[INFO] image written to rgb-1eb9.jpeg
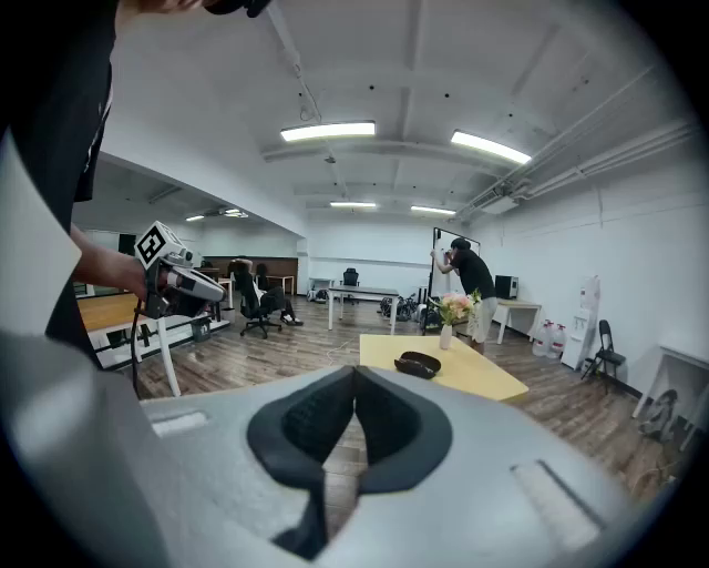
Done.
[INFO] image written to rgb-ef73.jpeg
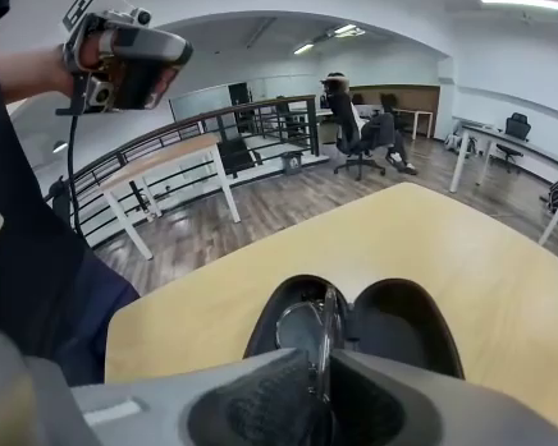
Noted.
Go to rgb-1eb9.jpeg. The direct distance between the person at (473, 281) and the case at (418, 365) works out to 1.36m.
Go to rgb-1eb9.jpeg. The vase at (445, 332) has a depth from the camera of 0.79m.
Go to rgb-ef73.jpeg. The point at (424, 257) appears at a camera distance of 0.20m.
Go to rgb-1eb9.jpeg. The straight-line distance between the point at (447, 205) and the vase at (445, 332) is 5.33m.
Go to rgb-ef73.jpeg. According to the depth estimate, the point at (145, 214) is 2.41m from the camera.
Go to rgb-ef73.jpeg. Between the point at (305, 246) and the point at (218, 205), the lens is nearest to the point at (305, 246).
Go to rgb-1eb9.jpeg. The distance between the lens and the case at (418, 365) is 0.57m.
